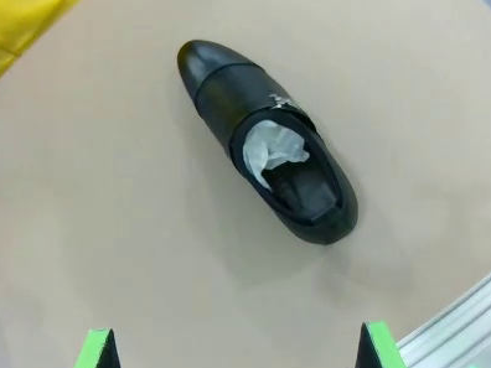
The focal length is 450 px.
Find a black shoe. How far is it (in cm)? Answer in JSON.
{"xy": [236, 96], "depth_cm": 42.7}
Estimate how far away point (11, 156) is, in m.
0.581
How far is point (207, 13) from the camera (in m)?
0.521
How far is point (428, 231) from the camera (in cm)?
42.8
